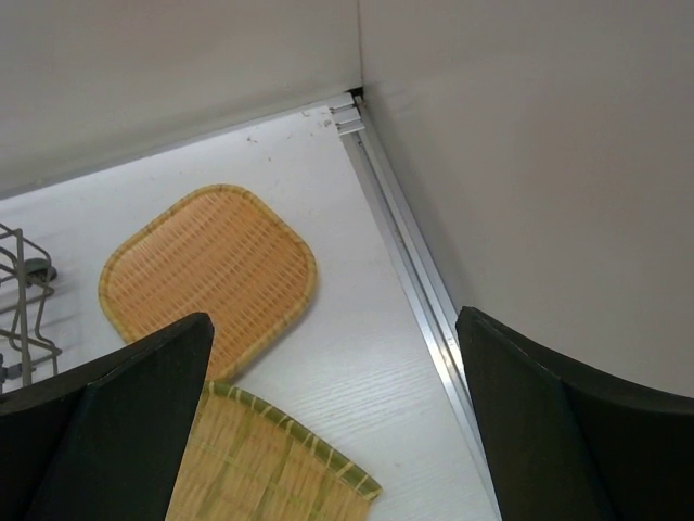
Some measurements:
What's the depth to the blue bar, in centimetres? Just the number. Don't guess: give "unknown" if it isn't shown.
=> unknown
Locate the metal rail and estimate the distance from the camera (centimetres). Don't guess: give "unknown" if it isn't shown.
=> (x=412, y=271), 47.4 cm
